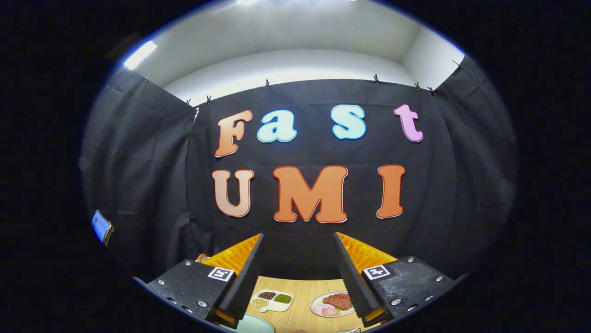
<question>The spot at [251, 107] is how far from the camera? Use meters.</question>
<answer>0.889 m</answer>
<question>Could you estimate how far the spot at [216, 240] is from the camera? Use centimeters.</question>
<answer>81.6 cm</answer>
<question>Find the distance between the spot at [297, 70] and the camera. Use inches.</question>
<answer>36.0 in</answer>
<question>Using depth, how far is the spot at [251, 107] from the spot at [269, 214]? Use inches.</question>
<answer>30.5 in</answer>
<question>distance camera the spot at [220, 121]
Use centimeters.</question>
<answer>91.4 cm</answer>
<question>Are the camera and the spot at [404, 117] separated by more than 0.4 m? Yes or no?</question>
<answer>yes</answer>
